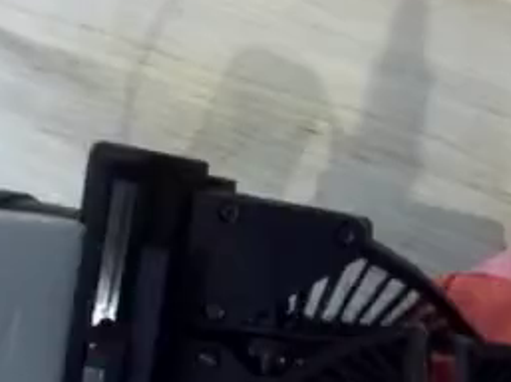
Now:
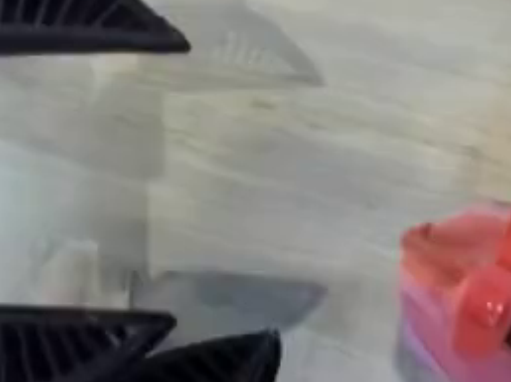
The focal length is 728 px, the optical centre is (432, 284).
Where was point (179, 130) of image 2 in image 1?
[226, 148]
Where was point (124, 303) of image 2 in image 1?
hidden
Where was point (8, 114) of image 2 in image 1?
[65, 115]
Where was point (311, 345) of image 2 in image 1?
out of view
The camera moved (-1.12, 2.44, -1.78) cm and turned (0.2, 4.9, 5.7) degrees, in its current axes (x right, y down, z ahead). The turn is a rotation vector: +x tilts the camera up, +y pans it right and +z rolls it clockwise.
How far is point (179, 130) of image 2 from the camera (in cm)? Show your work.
Match in image 1: (226, 148)
Lens distortion: small
Corrected for the turn = (226, 148) rotated by (-0.2, -4.9, -5.7) degrees = (144, 172)
Parallax in y = 172 - 130 = 42 px
Pixels from centre = 172 - 284 = -112 px
Depth = (focal length * move down - pixels from centre * move ahead) / parallax = (728 * 2.44 - (-112) * (-1.78)) / 42 = (1776.32 - 199.36) / 42 = 1576.96 / 42 = 37.5 cm
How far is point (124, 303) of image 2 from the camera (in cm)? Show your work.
Match in image 1: hidden, so can't triangulate
Depth: about 38.6 cm
